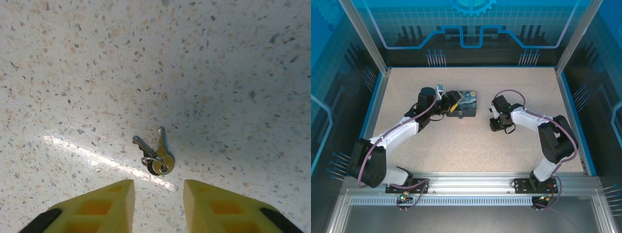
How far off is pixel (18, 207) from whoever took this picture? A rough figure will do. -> 15 centimetres
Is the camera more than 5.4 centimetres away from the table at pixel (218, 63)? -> yes
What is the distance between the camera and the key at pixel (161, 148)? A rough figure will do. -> 12 centimetres
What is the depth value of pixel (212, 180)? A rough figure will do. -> 12 centimetres
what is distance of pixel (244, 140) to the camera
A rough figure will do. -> 12 centimetres
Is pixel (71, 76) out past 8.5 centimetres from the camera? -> yes
